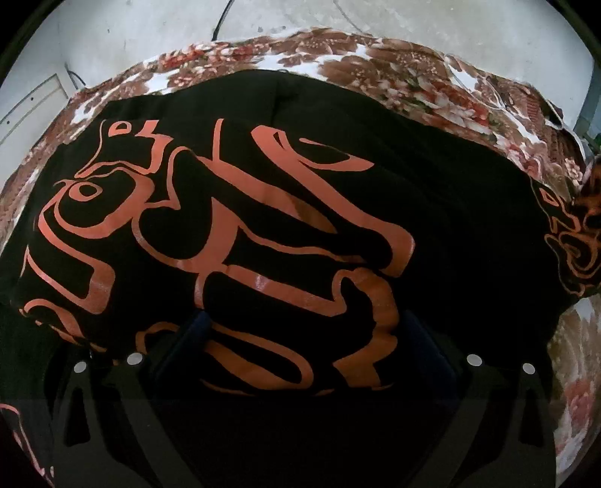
Query: Work out how far pixel (x=282, y=385) is from the camera's viewpoint. Answer in millimetres. Roughly is fine. Say it as you would aloud.
Result: Eighty-six millimetres.
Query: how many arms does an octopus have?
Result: eight
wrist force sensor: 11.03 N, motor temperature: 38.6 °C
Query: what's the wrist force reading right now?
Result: 11.03 N
Query: I need to know which is nearer the camera, pixel (x=190, y=333) or the floral bedspread near (x=413, y=71).
Result: Pixel (x=190, y=333).
Query: how far is it the floral bedspread near (x=413, y=71) to pixel (x=341, y=56)
Answer in millimetres. Roughly is fine. Say it as you would aloud.
Result: One hundred sixty millimetres.
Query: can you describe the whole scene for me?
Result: a black piece of fabric with shiny copper-orange swirling designs is spread over a floral cloth in reds, browns and white. a pale, plain surface shows behind it at the top. dark gripper fingers reach in from the bottom of the view.
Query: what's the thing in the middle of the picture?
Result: black fabric with an orange print
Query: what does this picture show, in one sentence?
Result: a gripper's view of black cloth with an orange curvy print lying on a flower-patterned cover.
